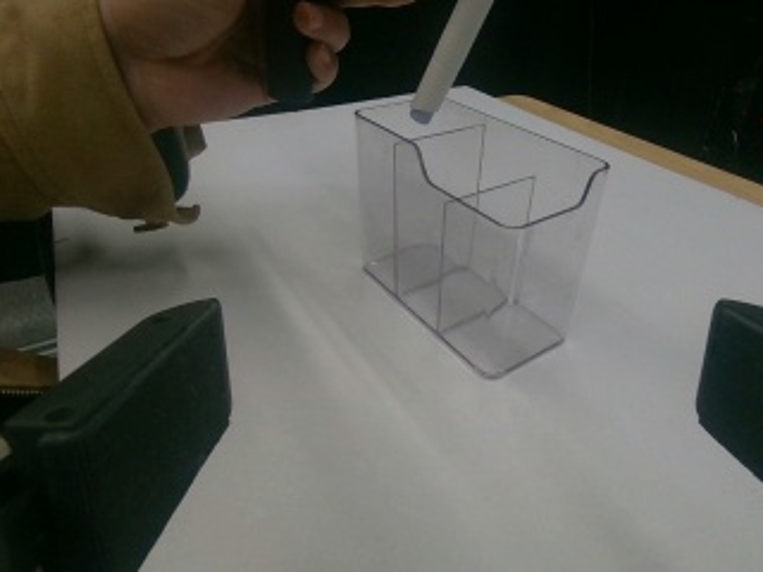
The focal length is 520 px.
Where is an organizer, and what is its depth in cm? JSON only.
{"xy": [451, 199], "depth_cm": 23.1}
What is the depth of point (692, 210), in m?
0.419
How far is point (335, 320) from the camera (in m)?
0.295
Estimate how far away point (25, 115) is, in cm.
24.4
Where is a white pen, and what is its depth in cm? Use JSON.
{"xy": [444, 72], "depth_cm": 21.6}
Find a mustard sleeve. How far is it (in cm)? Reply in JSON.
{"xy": [27, 141], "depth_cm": 25.0}
